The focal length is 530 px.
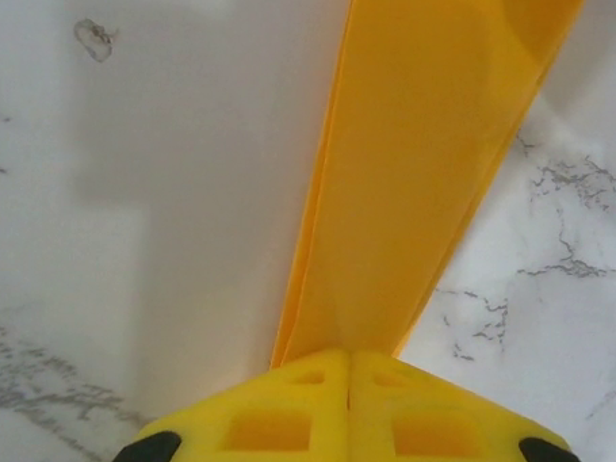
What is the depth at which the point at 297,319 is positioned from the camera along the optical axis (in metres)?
0.09

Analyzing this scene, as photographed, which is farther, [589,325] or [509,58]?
[589,325]

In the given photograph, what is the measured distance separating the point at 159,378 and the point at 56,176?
1.26 inches

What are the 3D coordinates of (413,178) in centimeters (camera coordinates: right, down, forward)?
(1.9, -1.0, 9.5)

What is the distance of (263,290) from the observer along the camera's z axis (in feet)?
0.28

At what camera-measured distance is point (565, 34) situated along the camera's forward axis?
4.33 inches

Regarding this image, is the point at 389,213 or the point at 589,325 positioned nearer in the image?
the point at 389,213

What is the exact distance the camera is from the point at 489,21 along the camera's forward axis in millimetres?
97

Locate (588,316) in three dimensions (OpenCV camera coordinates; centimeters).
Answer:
(7.1, 2.2, 12.9)

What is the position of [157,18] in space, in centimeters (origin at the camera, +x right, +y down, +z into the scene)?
(-2.1, -2.9, 7.3)

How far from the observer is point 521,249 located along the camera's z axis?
114mm

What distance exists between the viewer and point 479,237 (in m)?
0.11

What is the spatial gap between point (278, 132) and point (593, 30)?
3.34 inches

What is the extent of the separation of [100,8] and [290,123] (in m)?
0.03

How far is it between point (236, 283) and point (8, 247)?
3.1cm

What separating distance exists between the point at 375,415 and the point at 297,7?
0.06 metres

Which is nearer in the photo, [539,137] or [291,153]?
[291,153]

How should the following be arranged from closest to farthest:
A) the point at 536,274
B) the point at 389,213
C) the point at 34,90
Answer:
the point at 34,90
the point at 389,213
the point at 536,274

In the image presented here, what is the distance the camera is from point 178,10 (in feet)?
0.24

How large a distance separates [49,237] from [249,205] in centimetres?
2.8

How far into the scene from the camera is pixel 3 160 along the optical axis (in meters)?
0.07

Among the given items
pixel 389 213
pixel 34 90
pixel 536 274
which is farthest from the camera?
pixel 536 274

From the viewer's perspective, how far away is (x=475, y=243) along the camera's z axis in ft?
0.35
